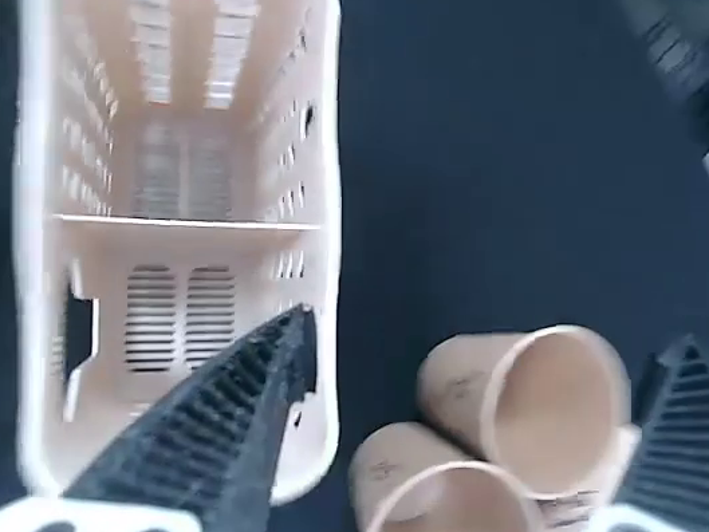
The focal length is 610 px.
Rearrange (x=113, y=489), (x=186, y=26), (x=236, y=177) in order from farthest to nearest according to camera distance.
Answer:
1. (x=236, y=177)
2. (x=186, y=26)
3. (x=113, y=489)

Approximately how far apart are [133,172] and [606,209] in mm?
290

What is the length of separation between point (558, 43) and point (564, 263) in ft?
0.466

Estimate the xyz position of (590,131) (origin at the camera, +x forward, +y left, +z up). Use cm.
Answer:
(39.5, -15.4, 8.8)

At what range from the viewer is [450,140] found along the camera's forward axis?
14.28 inches

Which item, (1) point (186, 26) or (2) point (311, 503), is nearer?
(1) point (186, 26)

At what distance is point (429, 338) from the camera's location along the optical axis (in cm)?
35.5

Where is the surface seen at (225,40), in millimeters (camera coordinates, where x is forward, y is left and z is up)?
(233, 50, 87)

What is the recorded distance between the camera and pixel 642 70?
410 millimetres

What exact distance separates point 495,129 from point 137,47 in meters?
0.220

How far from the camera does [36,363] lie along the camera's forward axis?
150 mm

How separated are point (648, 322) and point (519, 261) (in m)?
0.104

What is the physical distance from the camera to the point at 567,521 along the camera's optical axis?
33.3 cm

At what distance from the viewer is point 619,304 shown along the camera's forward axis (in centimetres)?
39.8

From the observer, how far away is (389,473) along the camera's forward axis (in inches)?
10.59

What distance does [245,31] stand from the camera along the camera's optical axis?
8.86 inches

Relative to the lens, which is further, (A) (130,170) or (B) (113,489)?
(A) (130,170)

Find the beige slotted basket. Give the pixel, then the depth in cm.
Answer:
(176, 103), 29.3 cm
